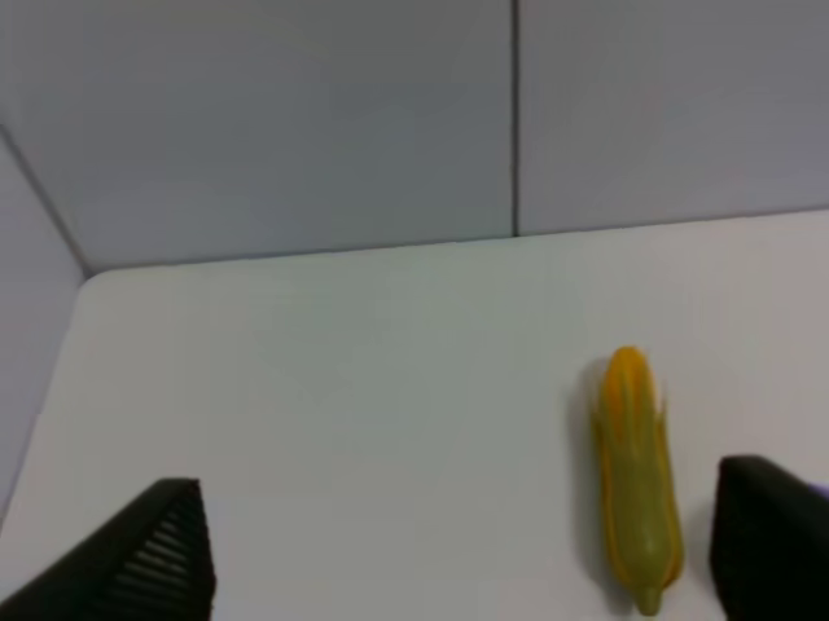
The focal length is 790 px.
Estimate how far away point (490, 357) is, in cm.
62.3
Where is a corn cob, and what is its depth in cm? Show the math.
Pixel: (636, 479)
Edge pixels: (600, 486), (671, 477)
Span in pixels = sqrt((671 - 600)^2 + (486 - 477)^2) = 72 px
Real span: about 4.6 cm
Distance from the camera = focal length * real span / span in pixels = 790 * 4.6 / 72 = 50.5 cm
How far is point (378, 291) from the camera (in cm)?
67.7
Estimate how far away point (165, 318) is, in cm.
66.9
